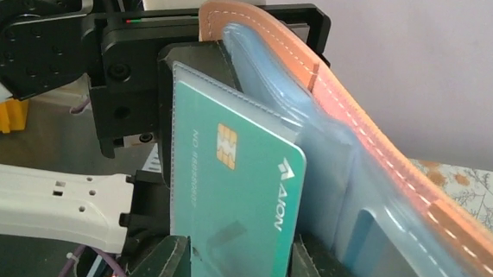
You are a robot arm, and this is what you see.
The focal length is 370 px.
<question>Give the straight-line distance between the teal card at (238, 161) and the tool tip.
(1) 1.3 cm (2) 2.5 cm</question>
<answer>(2)</answer>
